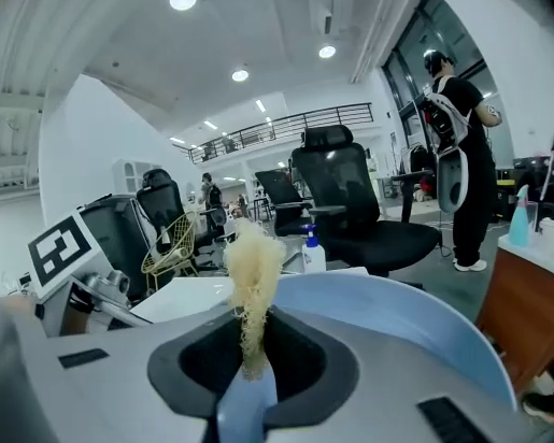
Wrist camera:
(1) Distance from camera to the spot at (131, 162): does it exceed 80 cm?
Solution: yes
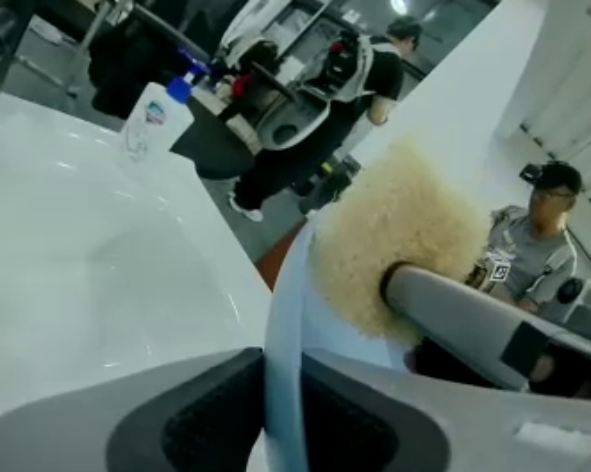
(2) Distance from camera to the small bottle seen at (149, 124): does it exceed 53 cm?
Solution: no
